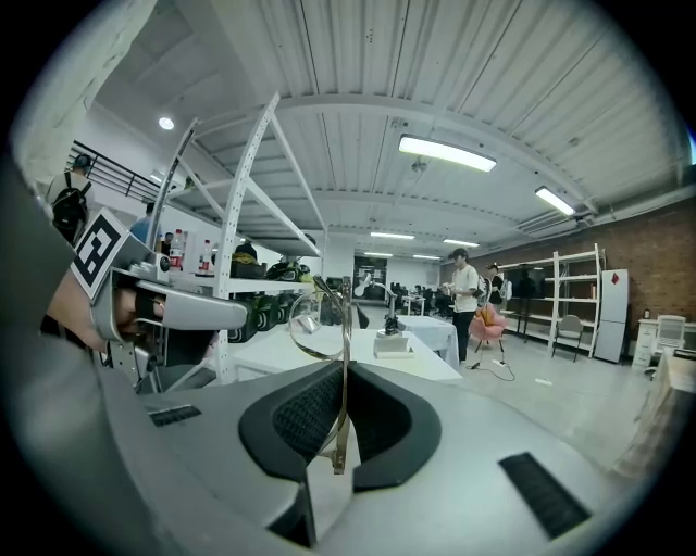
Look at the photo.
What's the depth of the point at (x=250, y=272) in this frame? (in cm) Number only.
116.6
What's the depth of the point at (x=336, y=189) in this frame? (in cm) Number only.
304.0
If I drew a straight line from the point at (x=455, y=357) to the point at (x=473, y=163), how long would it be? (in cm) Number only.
226.8
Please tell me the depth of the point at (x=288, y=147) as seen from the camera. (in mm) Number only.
881
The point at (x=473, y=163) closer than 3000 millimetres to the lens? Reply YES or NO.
YES.
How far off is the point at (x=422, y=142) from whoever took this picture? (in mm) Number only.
1332
